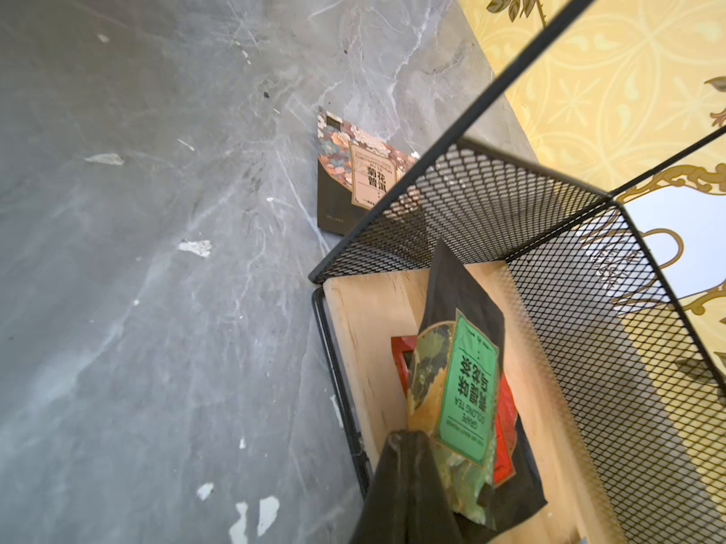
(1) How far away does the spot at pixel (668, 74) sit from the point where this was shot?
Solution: 30.9 centimeters
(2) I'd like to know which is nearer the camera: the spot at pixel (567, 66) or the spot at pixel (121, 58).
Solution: the spot at pixel (121, 58)
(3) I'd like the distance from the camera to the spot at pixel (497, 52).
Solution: 46.2 centimeters
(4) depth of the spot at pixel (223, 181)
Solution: 15.3 centimeters
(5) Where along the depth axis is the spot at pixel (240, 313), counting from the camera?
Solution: 13.2 centimeters
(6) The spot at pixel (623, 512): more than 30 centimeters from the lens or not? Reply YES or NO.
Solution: NO
